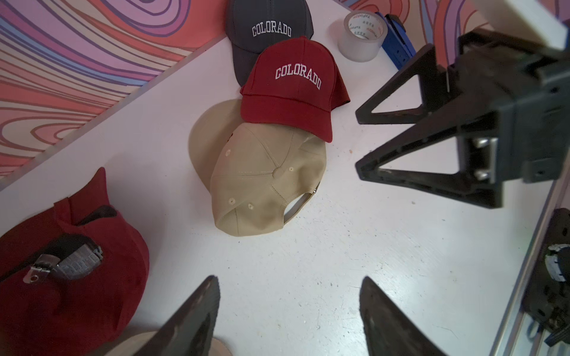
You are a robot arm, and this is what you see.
**Question:** Scanning this photo from top to bottom, which of the red cap at (294, 89) or the beige baseball cap at (266, 169) do you reach last?
**Answer:** The beige baseball cap

**Question:** Lowering the maximum range of a depth filter until one of the beige baseball cap at (266, 169) or the dark grey cap at (262, 22) is dropped, which goes first?
**Answer:** The dark grey cap

